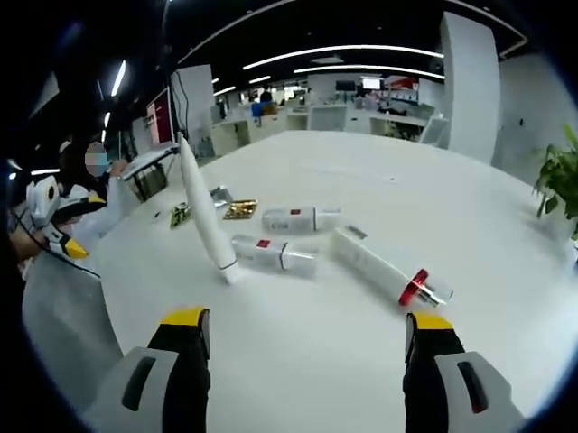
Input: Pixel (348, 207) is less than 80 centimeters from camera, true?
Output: Yes
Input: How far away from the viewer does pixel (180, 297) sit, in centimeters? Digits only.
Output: 21.5
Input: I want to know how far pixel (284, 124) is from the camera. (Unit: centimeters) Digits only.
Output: 247.1
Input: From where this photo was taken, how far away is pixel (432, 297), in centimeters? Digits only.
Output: 15.3
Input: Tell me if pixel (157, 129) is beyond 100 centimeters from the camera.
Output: No
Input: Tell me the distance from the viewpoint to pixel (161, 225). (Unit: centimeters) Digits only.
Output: 37.0
